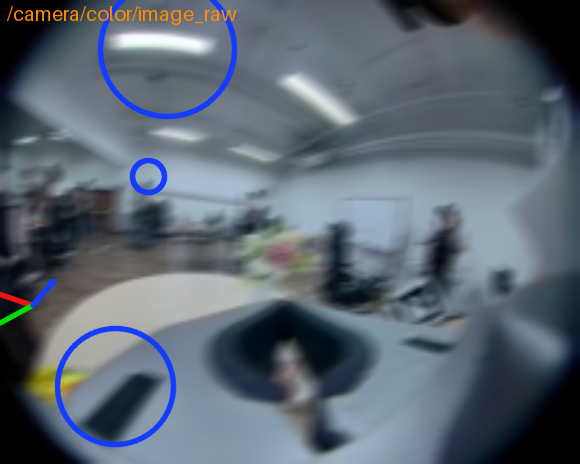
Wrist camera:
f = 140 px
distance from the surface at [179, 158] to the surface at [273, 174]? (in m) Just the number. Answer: 3.32
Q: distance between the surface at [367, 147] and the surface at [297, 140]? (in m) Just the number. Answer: 2.04
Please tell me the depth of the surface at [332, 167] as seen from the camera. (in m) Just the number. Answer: 3.47
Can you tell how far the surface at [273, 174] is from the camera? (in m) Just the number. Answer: 5.14
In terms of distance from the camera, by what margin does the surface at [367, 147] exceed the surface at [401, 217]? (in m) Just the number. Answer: 0.49
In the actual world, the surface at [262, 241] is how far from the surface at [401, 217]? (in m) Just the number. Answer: 2.29
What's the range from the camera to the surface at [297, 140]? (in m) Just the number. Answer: 3.48
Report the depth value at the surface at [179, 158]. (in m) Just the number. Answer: 3.18
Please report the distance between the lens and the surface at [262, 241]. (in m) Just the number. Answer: 0.32
